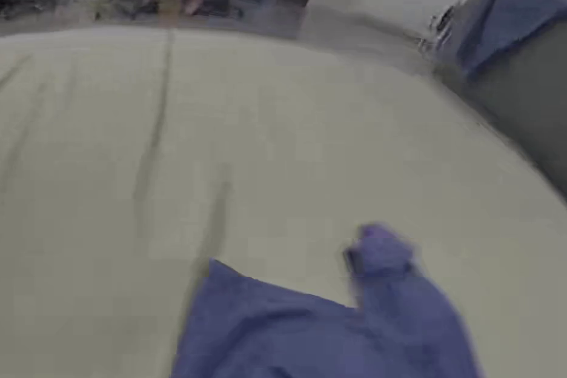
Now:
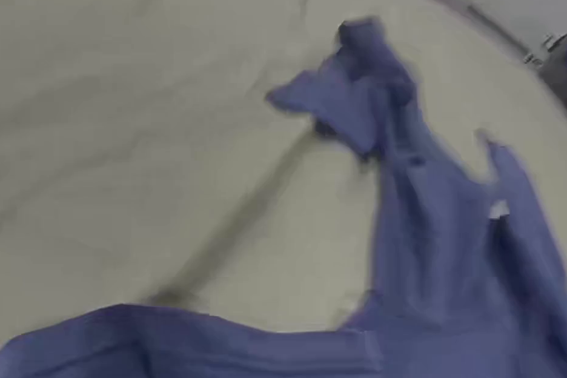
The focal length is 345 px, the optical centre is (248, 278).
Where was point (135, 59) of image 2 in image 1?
out of view
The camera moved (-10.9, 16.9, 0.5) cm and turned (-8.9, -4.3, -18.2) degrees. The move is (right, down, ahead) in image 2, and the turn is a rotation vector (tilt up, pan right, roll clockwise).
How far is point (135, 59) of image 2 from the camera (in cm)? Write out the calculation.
Match in image 1: out of view, so can't triangulate
Estimated depth ≈ 20.1 cm
